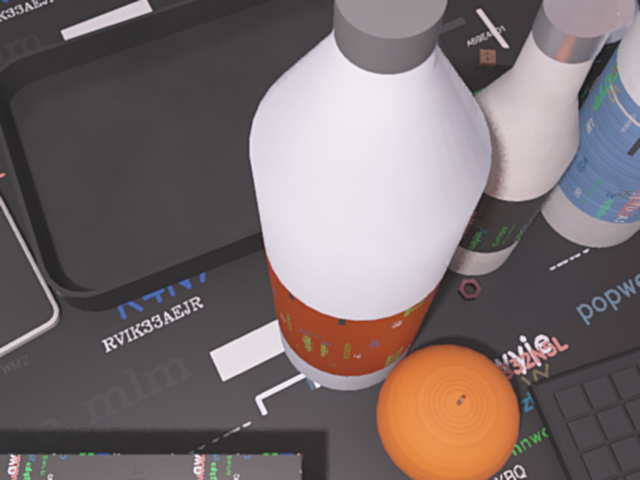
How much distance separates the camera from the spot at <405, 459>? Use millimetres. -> 399mm
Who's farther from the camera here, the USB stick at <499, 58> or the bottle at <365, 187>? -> the USB stick
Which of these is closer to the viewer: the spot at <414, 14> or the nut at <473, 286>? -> the spot at <414, 14>
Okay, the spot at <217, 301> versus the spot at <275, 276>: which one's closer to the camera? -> the spot at <275, 276>
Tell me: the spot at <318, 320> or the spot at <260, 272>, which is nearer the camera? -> the spot at <318, 320>
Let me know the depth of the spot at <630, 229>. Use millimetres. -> 481mm
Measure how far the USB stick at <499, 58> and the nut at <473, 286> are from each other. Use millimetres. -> 183mm
